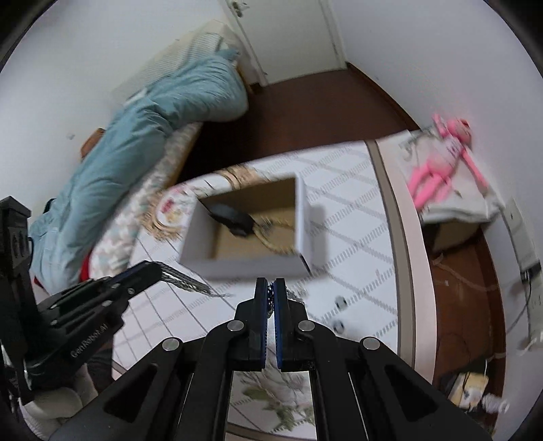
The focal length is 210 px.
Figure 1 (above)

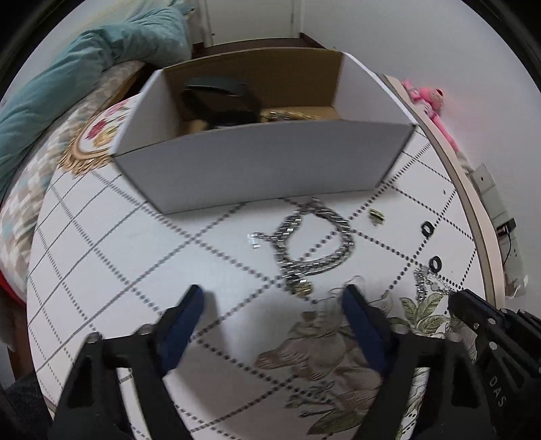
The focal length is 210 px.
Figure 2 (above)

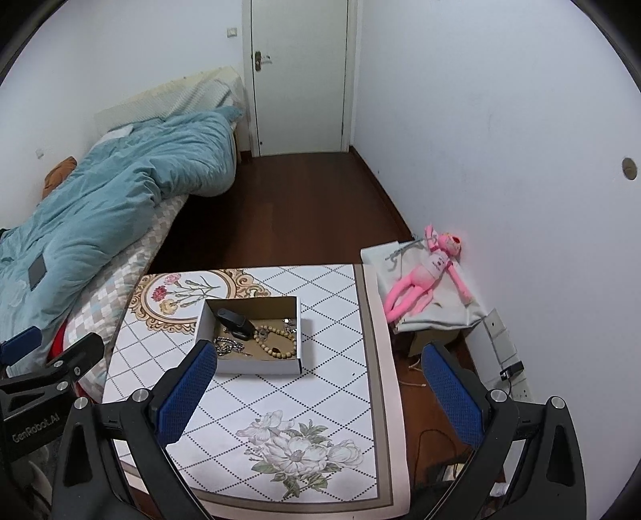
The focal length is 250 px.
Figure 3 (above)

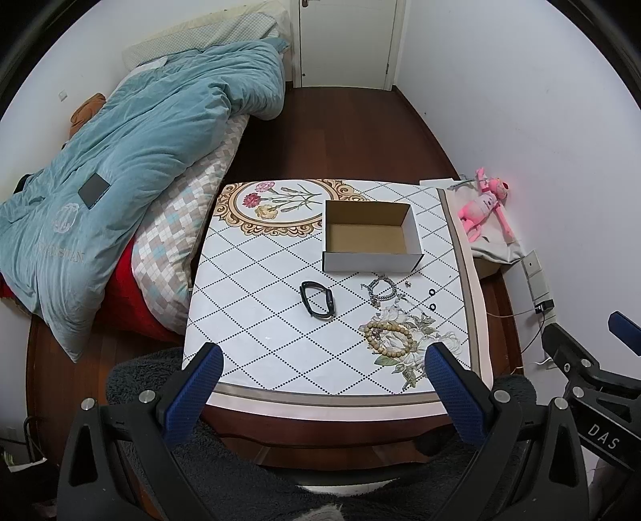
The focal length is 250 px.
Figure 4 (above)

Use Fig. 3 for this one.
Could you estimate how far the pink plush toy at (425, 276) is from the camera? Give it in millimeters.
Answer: Approximately 832 mm.
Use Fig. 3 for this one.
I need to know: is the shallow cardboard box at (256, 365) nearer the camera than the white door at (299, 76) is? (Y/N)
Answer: Y.
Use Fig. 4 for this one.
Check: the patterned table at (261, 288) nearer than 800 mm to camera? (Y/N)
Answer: Y.
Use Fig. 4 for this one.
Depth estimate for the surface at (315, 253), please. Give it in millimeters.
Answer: Approximately 484 mm.
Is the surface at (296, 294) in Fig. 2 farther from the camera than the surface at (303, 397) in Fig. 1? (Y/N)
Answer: N.
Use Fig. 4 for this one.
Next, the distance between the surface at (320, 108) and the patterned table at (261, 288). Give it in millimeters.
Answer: Approximately 1717 mm.
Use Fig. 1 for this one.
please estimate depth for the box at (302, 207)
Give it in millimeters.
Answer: Approximately 252 mm.
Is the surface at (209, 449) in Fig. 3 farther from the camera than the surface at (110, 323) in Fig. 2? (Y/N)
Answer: Y.
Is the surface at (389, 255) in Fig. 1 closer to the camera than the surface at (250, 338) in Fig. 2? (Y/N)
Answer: N.
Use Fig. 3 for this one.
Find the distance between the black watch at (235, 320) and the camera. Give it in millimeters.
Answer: Approximately 415 mm.
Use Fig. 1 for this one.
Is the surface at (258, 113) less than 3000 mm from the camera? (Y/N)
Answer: Y.
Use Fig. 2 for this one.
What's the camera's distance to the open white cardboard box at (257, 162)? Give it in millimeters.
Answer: Approximately 112 mm.
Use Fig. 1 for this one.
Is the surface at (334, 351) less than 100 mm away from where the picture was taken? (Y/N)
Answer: Y.
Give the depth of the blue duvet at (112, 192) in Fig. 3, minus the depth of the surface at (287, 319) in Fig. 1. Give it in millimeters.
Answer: 433 mm.
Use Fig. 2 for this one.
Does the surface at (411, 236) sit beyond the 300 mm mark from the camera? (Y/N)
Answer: N.
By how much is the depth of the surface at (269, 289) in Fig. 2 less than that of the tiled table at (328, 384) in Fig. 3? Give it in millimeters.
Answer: 266 mm.
